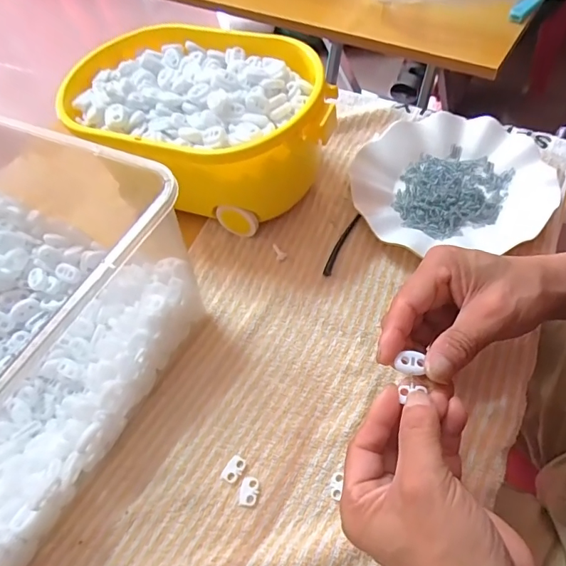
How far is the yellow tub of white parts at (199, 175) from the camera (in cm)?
41.2
